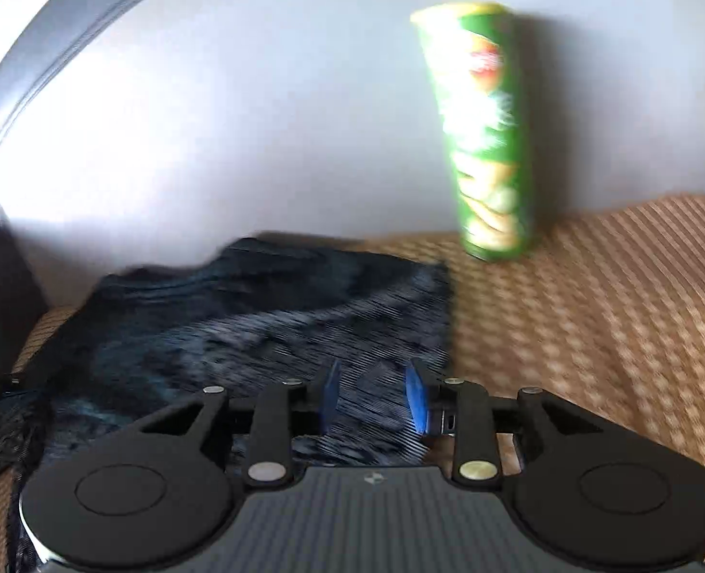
Input: depth of the garment at column 249, row 315
(Unit: cm) Just the number.
Output: 29.7
Input: Between the spot at column 231, row 287 and the spot at column 318, row 408, which is at greater depth?
Output: spot at column 231, row 287
Input: Next: the spot at column 407, row 56 or the spot at column 86, row 243, which is closer to the camera?
Output: spot at column 407, row 56
